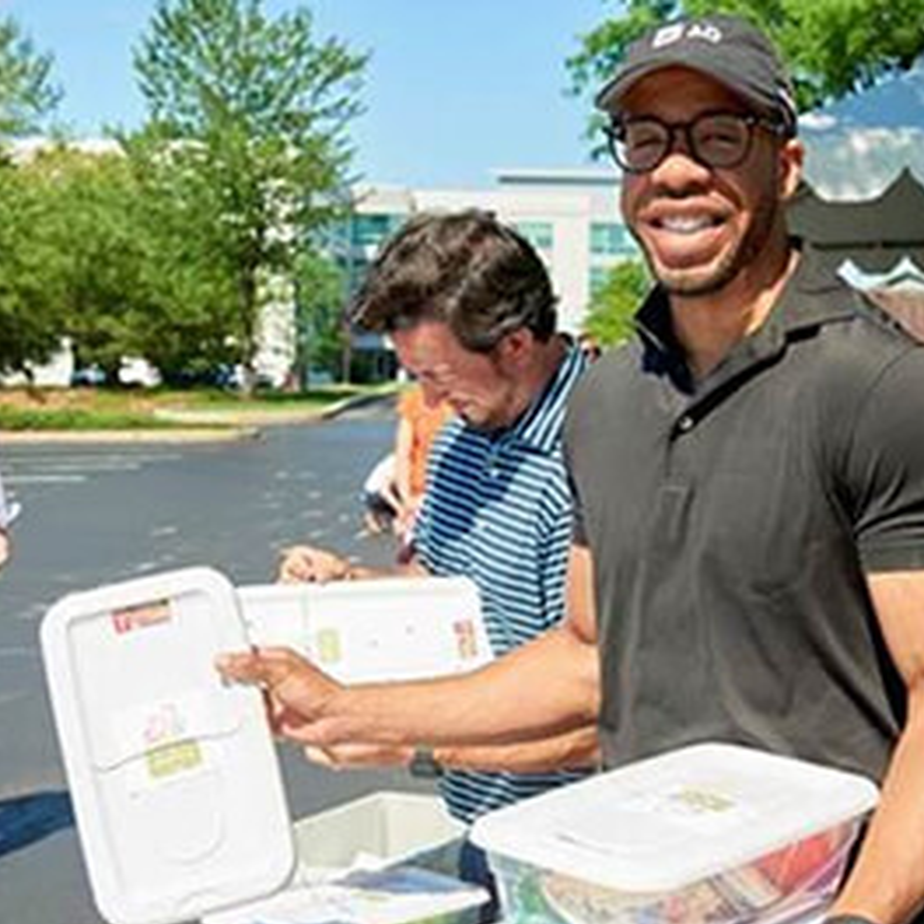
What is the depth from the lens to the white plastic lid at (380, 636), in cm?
268.0
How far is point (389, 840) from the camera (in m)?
3.061
